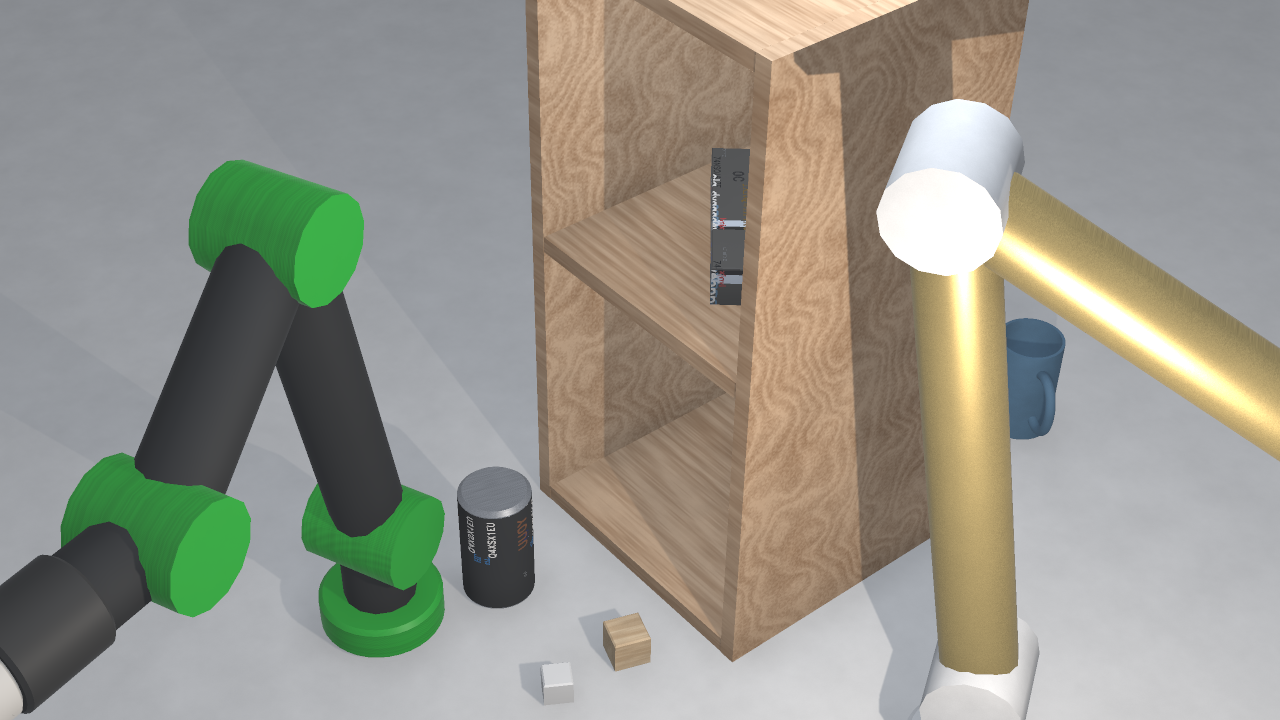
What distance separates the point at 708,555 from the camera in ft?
5.556

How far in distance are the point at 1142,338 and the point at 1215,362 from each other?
0.162ft

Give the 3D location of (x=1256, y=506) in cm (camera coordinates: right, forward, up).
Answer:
(60.1, 177.7, -14.3)

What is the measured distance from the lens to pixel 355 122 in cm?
230.4

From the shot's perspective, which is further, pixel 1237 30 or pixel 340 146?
pixel 1237 30

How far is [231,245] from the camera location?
1.277m

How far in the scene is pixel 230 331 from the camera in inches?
49.13

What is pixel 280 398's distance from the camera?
188.5 cm

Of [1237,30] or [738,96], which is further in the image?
[1237,30]

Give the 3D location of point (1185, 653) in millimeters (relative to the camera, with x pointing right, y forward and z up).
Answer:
(487, 1628, -262)

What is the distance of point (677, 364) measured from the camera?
179.7 centimetres

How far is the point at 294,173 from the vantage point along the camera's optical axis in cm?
221.1

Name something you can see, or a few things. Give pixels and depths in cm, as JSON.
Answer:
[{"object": "cube", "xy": [626, 642], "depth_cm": 158.6}]

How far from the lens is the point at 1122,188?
220.8cm

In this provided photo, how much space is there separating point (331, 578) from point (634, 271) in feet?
1.302

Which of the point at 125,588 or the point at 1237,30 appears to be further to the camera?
the point at 1237,30

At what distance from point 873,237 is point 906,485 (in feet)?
1.057

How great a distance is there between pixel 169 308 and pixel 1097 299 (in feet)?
3.801
